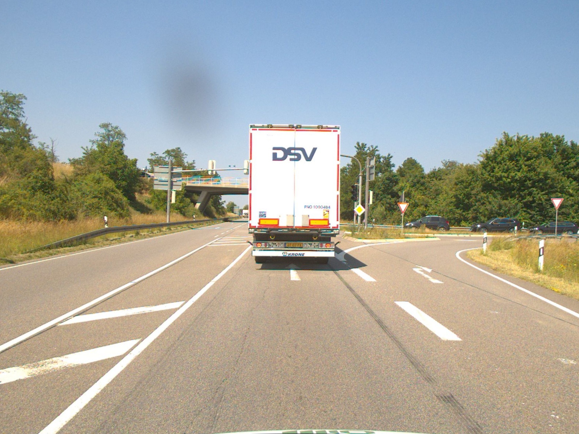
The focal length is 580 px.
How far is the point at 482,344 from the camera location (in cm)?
693

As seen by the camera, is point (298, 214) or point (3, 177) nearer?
point (298, 214)

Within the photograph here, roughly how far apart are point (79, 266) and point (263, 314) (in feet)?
31.5

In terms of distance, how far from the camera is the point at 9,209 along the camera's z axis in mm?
32595

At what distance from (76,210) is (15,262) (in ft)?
73.2

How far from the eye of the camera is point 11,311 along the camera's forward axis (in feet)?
29.8

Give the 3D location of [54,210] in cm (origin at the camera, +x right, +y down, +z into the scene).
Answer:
(-1448, -40, 3622)

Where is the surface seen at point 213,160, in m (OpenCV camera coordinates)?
(-7.50, -5.30, 57.64)

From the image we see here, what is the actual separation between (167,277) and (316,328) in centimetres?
668

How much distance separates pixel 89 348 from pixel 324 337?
275 cm

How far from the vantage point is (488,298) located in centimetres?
1086

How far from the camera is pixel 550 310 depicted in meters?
9.78

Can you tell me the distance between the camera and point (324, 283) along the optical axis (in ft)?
42.1

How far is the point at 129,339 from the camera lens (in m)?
6.92

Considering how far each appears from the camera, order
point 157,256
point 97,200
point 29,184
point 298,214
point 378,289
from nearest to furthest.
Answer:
point 378,289
point 298,214
point 157,256
point 29,184
point 97,200

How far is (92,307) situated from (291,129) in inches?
335

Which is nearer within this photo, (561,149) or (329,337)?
(329,337)

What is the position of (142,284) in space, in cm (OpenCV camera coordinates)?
(-307, 134, 1223)

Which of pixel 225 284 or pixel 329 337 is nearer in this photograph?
pixel 329 337

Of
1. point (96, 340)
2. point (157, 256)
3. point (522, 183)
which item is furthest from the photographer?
point (522, 183)

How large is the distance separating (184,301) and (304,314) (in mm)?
2282

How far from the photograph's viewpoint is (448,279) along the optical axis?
45.8ft

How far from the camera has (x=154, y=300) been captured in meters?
10.1
